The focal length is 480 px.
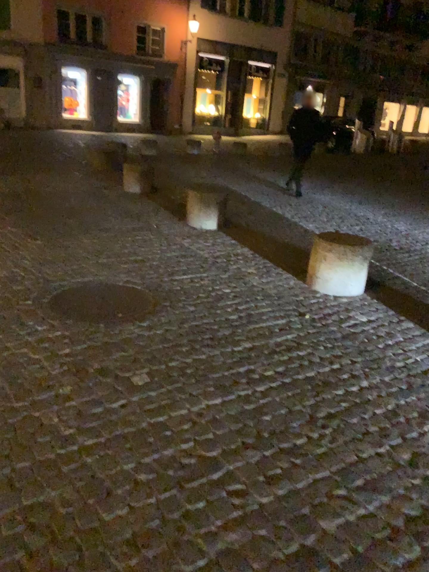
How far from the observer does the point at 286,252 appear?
16.0 feet

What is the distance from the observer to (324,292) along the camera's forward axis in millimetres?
3939

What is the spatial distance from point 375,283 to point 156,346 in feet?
7.51

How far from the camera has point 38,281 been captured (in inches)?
143

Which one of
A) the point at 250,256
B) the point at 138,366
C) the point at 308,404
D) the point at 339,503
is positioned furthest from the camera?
the point at 250,256

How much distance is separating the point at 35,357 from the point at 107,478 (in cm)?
103

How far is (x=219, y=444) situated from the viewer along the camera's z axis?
2.05m

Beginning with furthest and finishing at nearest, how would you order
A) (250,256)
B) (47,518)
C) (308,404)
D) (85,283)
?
(250,256) > (85,283) > (308,404) > (47,518)

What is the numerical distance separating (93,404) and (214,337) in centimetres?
98

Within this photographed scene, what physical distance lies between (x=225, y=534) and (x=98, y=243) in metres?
3.50

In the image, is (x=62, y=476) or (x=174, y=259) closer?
(x=62, y=476)

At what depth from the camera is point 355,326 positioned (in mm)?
3398

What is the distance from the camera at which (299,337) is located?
10.3 ft

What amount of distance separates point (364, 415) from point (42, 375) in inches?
64.6

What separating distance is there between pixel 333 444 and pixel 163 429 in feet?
2.50

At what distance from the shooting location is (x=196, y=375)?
2.57 metres

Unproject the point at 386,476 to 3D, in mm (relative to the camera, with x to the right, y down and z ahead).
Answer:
(716, 813, 1971)

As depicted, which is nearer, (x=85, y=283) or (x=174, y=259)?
(x=85, y=283)

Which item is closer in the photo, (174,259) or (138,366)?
(138,366)

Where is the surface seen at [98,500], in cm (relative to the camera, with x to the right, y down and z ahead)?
(-41, 79, 171)

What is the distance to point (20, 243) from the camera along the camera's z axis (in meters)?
4.44

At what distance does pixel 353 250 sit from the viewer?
3.84 m

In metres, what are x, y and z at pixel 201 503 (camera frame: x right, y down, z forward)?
(-0.05, 0.82, 1.74)
